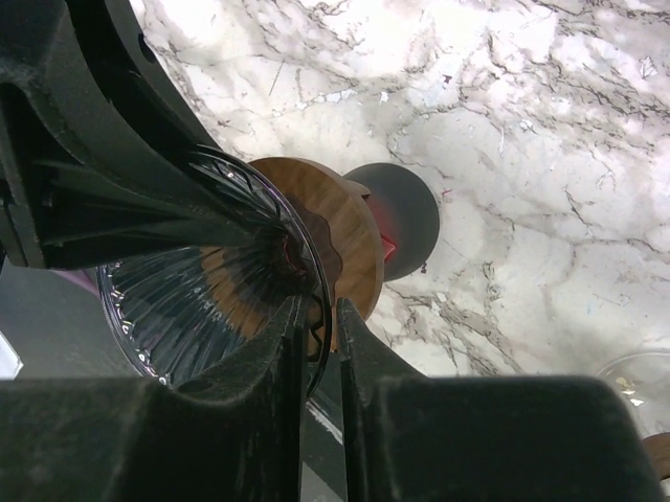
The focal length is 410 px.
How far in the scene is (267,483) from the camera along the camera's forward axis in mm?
69

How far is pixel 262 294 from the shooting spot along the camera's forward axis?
0.685ft

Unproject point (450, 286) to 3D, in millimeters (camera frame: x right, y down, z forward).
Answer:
(86, 24, 313)

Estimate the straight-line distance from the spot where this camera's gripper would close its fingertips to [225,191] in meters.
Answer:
0.06

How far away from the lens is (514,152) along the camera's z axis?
0.28 meters

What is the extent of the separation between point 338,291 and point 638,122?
212 mm

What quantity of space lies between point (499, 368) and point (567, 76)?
20.7cm

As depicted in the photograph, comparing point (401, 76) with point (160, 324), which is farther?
point (401, 76)

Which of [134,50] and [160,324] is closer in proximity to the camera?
[134,50]

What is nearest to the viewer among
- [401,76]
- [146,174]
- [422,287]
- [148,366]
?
[146,174]

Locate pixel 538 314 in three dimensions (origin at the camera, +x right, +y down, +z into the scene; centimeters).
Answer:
(14.2, 4.3, 29.0)

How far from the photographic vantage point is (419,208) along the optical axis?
11.81 inches

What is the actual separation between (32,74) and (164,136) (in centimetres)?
7.8

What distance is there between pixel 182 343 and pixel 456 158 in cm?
21.7

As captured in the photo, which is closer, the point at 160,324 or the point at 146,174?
the point at 146,174

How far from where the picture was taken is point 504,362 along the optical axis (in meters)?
0.31

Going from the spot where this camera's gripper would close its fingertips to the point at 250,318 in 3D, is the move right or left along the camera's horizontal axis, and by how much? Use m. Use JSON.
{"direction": "left", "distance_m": 0.038}

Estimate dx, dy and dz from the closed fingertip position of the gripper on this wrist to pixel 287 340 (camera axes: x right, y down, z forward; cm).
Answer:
(-0.7, 0.2, -4.9)

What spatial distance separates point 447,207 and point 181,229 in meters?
0.20

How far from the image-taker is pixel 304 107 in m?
0.34

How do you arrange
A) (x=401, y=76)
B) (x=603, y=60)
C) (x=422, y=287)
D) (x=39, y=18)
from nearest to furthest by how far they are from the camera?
(x=39, y=18) < (x=603, y=60) < (x=401, y=76) < (x=422, y=287)

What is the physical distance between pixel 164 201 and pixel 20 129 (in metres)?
0.04

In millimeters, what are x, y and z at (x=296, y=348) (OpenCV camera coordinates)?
(-11, 25, 107)

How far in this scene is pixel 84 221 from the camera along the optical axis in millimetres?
136

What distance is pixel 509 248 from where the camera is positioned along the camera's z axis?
0.949 ft

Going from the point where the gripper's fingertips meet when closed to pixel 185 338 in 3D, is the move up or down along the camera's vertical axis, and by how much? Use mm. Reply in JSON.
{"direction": "down", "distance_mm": 19}

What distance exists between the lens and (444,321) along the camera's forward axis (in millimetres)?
321
